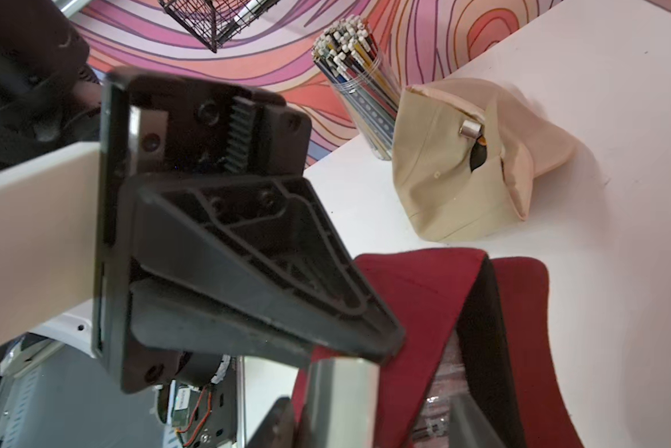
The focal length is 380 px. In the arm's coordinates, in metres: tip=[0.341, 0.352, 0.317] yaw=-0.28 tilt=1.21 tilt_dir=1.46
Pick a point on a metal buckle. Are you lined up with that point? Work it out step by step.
Metal buckle: at (341, 408)
Going straight down, the gripper lands at: (378, 416)
Error right in the picture ~ -0.004 m
Error up in the picture ~ -0.001 m
Picture right, in the arm's axes = (cos(yaw), sin(yaw)) = (cos(-0.28), sin(-0.28)) = (0.961, -0.276)
Picture up, in the arm's axes = (-sin(yaw), cos(yaw)) = (0.276, 0.961)
Move = error right * picture right + error up * picture up = -0.004 * (0.961, -0.276) + (-0.001) * (0.276, 0.961) = (-0.004, 0.000) m
New position = tip + move = (0.341, 0.352) + (-0.004, 0.000) = (0.337, 0.352) m
Length of the move = sqrt((-0.004)**2 + 0.000**2) = 0.004 m
Lined up (within 0.02 m)? 0.004 < 0.02, so yes
